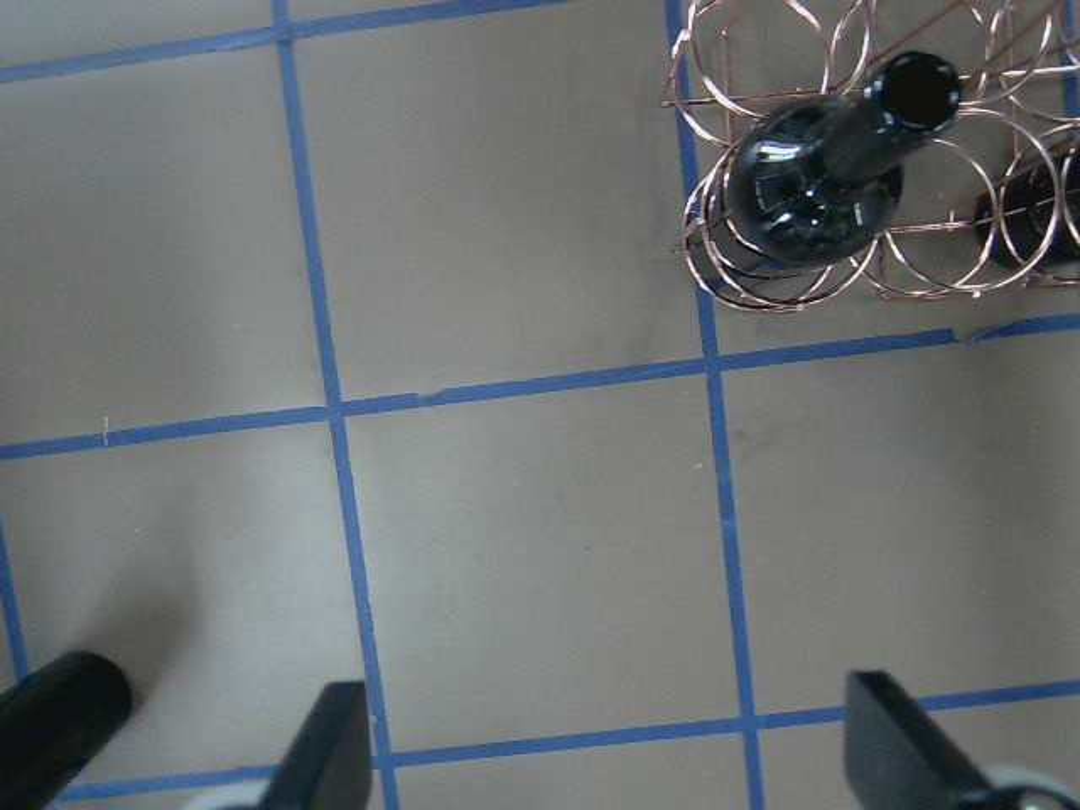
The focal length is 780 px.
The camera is 49.8 cm above the work surface.
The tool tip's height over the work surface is 34.4 cm.
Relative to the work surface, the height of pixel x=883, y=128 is 24.6 cm.
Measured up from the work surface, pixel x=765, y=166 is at 16.6 cm.
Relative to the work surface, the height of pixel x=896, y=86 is 25.1 cm.
